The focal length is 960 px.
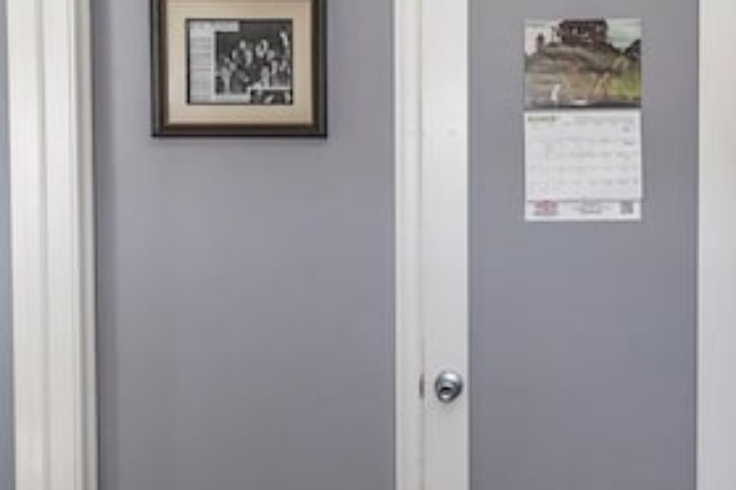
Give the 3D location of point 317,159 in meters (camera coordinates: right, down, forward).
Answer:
(-0.11, -0.21, 2.31)

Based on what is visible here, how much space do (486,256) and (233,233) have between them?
0.61 m

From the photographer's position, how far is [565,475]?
2.30 meters

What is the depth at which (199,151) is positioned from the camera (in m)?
2.35

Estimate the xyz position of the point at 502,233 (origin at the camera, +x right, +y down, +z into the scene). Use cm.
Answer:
(32, -3, 226)

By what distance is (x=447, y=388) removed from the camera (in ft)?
7.55

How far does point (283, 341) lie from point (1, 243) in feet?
2.44

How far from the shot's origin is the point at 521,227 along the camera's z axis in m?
2.25

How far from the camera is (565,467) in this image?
2.29m

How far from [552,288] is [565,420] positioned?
12.6 inches

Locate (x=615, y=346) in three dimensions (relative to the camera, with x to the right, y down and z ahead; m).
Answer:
(0.59, 0.24, 2.25)

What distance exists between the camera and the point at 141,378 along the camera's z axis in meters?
2.42

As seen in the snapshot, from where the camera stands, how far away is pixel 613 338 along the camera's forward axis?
2251mm

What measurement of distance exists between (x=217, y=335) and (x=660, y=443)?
1096 mm

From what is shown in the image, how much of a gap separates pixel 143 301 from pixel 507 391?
90 centimetres

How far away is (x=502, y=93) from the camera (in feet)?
7.31

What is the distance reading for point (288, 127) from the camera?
2.29m

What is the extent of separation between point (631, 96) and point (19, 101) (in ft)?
4.59
